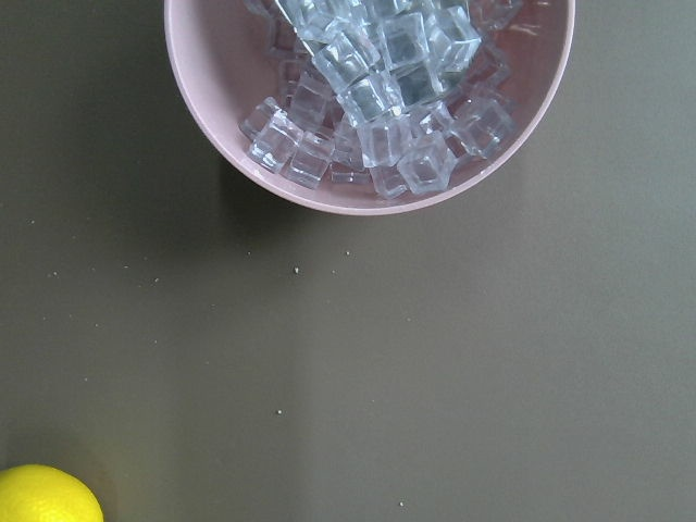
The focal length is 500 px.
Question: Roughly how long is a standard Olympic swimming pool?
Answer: 50 metres

Question: How far does the camera sit from the lemon at (44, 495)?
Answer: Roughly 31.5 centimeters from the viewpoint.

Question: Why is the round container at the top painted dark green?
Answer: It's actually light pink.

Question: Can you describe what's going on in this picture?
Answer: A round container holding clear, ice-like cubes sits at the top of a plain grey-brown surface, seen from above. A rounded yellow object pokes into view at the bottom left corner. Small pale specks are scattered across the otherwise empty surface.

Question: How far do you reckon pixel (500, 219) is from the lemon at (44, 495)?
Answer: About 34.3 centimeters apart.

Question: Under 50 centimeters from the camera, pixel (206, 253)? Write 1 for yes and 0 for no.
Answer: 1

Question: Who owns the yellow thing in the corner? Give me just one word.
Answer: Unknown

Question: Pixel (443, 210): less than 26 centimeters from camera? Write 1 for yes and 0 for no.
Answer: 0

